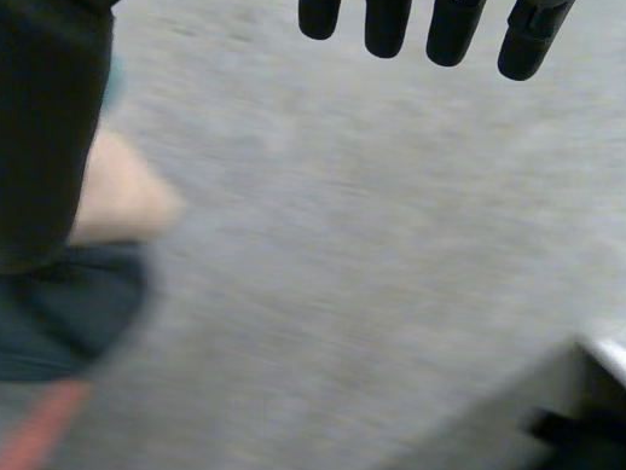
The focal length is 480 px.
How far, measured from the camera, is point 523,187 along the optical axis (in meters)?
0.82

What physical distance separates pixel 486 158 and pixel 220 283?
483 millimetres

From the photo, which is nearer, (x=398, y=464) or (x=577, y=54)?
(x=577, y=54)

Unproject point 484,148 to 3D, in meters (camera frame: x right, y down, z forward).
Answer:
(0.274, -0.140, 0.768)

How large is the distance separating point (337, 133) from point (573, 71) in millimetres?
379

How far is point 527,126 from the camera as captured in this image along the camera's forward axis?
76.4 centimetres

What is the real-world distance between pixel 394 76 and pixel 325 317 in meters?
0.43

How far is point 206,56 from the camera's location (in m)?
0.62

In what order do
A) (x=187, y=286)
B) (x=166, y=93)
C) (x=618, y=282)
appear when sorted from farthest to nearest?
(x=618, y=282) > (x=187, y=286) > (x=166, y=93)

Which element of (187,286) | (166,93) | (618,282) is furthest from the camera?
(618,282)

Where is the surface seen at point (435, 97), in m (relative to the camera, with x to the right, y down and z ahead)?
(0.183, -0.206, 0.711)

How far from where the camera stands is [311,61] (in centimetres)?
65.0

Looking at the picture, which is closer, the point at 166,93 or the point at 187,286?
the point at 166,93

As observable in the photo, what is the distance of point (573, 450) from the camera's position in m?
1.13

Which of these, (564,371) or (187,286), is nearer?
(187,286)

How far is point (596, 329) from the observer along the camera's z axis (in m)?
1.03

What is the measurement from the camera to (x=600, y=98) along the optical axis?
0.77 m

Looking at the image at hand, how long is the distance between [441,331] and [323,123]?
494 millimetres

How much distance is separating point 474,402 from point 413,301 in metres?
0.35

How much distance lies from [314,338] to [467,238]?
33.0cm

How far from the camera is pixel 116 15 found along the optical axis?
1.890 ft

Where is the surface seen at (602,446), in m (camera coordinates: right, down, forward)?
(0.642, 0.469, 1.080)

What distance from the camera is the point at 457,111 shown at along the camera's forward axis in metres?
0.73
